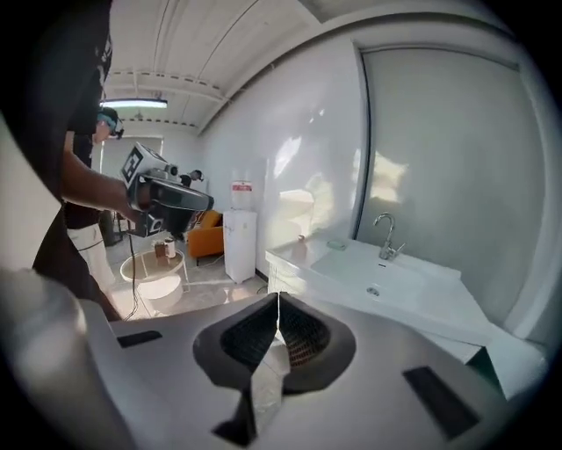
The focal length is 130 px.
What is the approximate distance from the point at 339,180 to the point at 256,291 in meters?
1.365

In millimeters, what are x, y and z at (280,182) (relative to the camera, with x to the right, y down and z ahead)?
(-9, -401, 1193)

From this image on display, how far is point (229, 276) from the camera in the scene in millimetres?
1567

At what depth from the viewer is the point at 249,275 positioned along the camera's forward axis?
5.189ft

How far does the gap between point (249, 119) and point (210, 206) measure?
1874mm

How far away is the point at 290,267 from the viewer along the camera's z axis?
53.1 cm

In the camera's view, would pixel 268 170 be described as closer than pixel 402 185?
No

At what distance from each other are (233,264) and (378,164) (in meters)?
1.657

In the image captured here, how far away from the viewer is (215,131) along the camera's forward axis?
2283 millimetres

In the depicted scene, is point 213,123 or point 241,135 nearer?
point 241,135

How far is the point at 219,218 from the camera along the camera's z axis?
6.787 feet

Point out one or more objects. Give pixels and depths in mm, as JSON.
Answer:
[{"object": "basin", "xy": [386, 279], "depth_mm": 473}]

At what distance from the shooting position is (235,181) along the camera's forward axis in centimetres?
129.3

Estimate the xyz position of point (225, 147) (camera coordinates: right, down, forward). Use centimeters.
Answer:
(-96.1, -134.2, 197.6)

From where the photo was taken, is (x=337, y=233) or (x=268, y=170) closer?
(x=337, y=233)

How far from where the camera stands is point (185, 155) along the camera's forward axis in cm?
292.2

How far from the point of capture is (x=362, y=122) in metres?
0.661

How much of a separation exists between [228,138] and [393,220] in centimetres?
240.1
